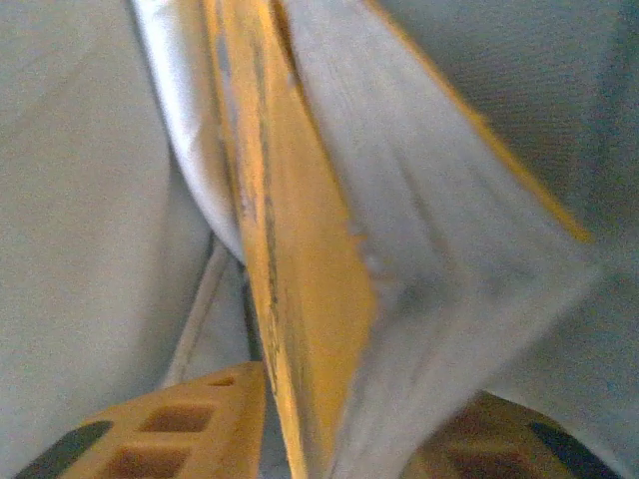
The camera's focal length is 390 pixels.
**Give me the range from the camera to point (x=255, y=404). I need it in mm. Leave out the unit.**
78

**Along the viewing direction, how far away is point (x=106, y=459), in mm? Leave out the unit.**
55

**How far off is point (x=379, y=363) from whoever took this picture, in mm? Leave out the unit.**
62

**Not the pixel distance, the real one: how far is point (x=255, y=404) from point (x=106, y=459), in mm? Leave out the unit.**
29

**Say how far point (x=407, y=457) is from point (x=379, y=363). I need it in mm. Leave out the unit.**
14

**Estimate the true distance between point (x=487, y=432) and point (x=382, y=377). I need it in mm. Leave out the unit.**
19

